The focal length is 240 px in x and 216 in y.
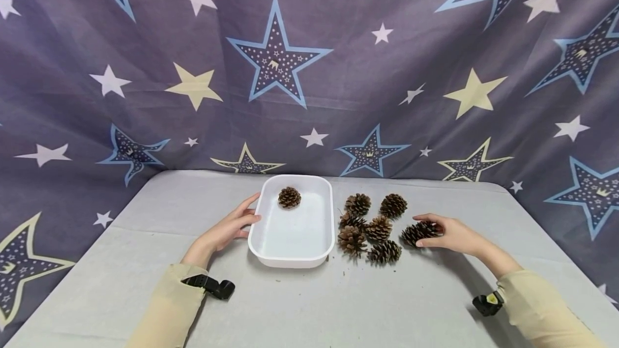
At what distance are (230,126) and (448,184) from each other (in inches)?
24.11

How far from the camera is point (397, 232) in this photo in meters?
0.54

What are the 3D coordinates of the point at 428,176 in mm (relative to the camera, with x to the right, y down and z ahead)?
(345, 8, 678)

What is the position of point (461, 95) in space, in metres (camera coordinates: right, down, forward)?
(0.335, -0.192, 0.514)

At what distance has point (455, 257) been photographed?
49.1cm

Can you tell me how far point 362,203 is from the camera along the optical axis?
555 mm

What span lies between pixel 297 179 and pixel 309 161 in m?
0.07

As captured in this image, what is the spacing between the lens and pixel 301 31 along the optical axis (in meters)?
0.41

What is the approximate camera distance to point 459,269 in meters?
0.47

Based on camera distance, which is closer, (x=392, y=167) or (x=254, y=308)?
(x=254, y=308)

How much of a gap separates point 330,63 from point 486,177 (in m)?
0.58

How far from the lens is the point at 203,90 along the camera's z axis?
52.3cm

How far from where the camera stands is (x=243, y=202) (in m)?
0.51

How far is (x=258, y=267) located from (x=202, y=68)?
45.5 centimetres

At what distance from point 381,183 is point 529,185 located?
15.36 inches

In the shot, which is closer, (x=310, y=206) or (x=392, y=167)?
(x=310, y=206)

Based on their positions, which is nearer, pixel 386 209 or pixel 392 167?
pixel 386 209

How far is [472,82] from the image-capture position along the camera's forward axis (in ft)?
1.63

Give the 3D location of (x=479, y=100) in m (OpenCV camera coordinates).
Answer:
(0.365, -0.176, 0.501)

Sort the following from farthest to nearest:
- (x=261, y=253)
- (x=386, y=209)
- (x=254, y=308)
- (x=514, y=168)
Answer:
(x=514, y=168) → (x=386, y=209) → (x=261, y=253) → (x=254, y=308)

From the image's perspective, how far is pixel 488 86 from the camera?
486 millimetres

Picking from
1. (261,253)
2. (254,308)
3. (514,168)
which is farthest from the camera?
(514,168)

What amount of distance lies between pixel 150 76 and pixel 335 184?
1.648ft
